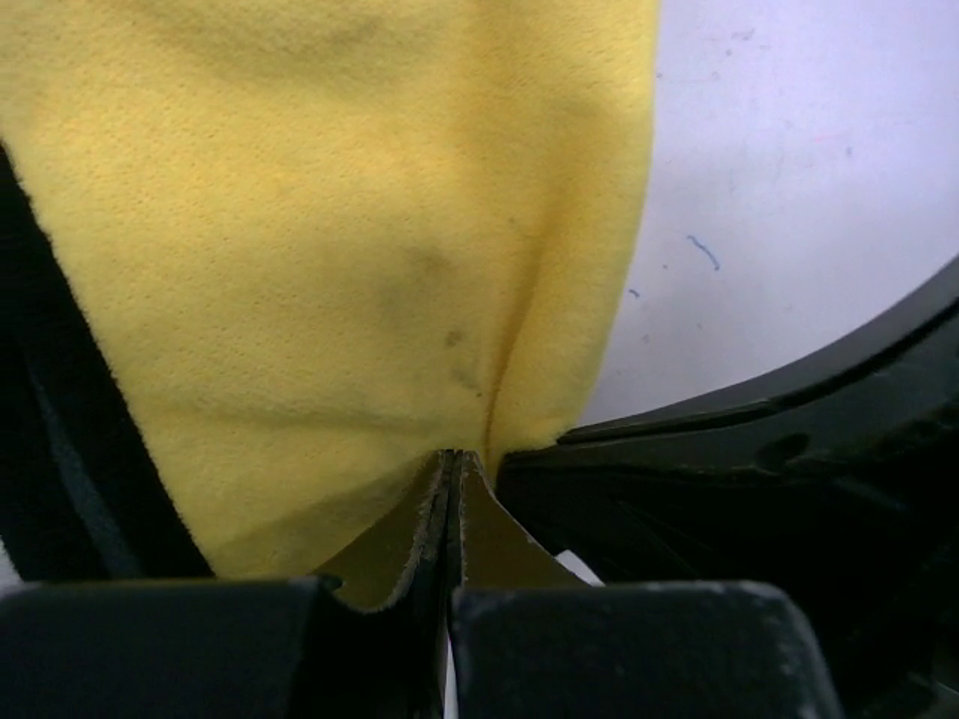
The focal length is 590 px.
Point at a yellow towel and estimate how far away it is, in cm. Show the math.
Location: (340, 223)
Edges: (72, 288), (621, 288)
Apparent span = 621 − 72 = 549 px
True span ≈ 13.0 cm
Distance = focal length × true span ÷ apparent span = 590 × 13.0 ÷ 549 = 14.0 cm
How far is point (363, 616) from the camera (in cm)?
4.1
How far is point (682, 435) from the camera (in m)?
0.119
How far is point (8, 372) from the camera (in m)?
0.111
